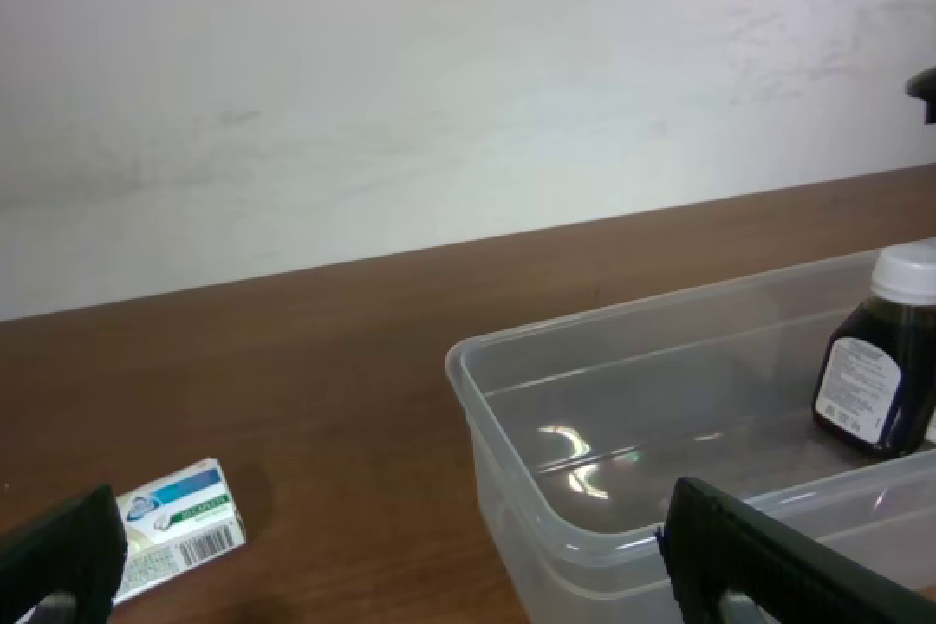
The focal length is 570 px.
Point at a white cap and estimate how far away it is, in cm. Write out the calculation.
Location: (910, 279)
Endpoints: (911, 243), (911, 304)
Size in the image = 304 - 243 = 61 px
Physical size ≈ 3.1 cm
Depth = focal length × physical size / size in the image = 570 × 3.1 / 61 = 29.0 cm
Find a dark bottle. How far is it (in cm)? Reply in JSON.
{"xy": [884, 370], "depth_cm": 28.6}
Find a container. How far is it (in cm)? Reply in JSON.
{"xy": [649, 390], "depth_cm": 31.7}
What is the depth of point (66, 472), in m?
0.374
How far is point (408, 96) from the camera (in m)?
0.557
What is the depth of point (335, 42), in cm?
52.4
